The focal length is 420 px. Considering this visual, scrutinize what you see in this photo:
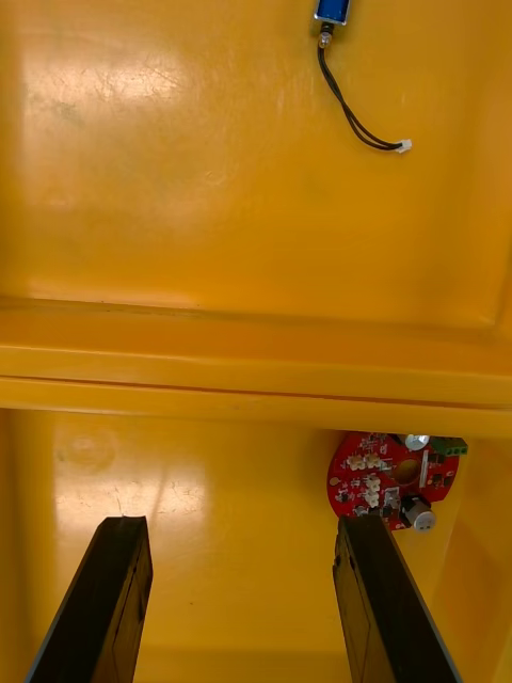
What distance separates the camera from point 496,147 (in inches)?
8.74

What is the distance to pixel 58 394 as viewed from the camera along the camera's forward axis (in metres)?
0.189

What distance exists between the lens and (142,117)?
215 mm

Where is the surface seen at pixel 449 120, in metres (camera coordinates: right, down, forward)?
(0.107, -0.111, 0.218)

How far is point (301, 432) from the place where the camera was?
0.268 metres

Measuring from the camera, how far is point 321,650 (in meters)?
0.321

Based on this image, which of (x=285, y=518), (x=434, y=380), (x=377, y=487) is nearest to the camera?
(x=434, y=380)

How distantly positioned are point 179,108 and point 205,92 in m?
0.015

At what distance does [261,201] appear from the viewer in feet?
0.749

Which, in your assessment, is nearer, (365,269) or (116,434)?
(365,269)

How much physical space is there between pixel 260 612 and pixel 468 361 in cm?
24.2

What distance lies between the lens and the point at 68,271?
0.237 metres

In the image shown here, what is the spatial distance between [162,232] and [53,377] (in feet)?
0.317

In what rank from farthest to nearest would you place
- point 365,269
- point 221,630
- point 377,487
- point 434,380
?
point 221,630
point 377,487
point 365,269
point 434,380

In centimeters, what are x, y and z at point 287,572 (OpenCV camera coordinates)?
(3.0, 17.4, 30.0)

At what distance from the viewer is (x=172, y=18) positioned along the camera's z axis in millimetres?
203

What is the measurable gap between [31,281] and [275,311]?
5.56 inches

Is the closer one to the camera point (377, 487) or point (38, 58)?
point (38, 58)

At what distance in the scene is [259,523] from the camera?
28.7 centimetres

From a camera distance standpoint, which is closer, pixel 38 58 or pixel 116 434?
pixel 38 58

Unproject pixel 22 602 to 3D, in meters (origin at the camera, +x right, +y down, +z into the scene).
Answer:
(-0.161, 0.196, 0.300)

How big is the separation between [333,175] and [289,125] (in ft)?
0.114

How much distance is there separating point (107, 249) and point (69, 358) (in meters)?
0.076
